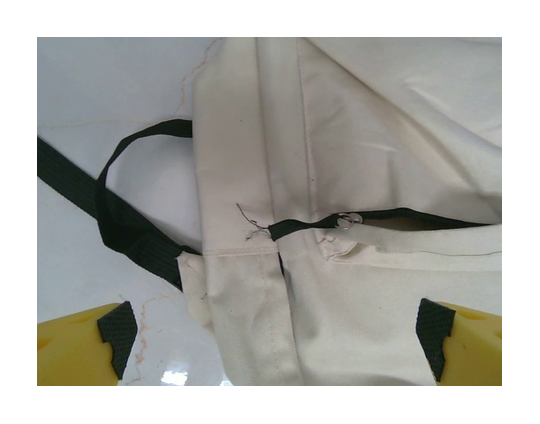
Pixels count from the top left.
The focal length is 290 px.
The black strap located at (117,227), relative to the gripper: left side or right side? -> Left!
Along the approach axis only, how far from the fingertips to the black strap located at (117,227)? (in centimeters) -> 11.9 cm.
